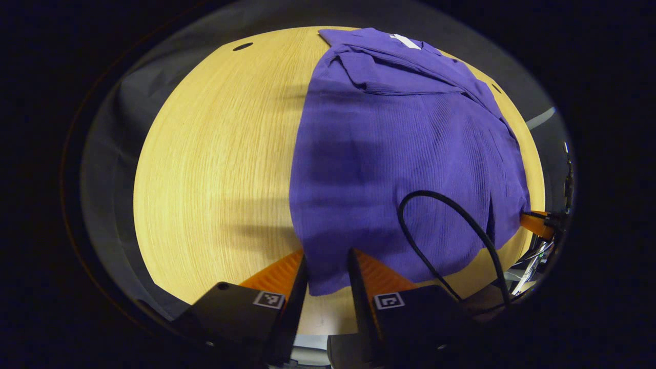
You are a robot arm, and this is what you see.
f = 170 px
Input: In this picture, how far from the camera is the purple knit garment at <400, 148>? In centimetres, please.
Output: About 15 centimetres from the camera.
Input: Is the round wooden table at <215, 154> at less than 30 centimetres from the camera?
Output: Yes
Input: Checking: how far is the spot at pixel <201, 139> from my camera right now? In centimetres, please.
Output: About 16 centimetres from the camera.
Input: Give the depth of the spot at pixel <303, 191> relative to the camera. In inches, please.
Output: 6 inches from the camera.
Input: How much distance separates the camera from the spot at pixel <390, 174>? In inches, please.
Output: That's 6 inches.
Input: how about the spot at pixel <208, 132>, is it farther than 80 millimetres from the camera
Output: Yes
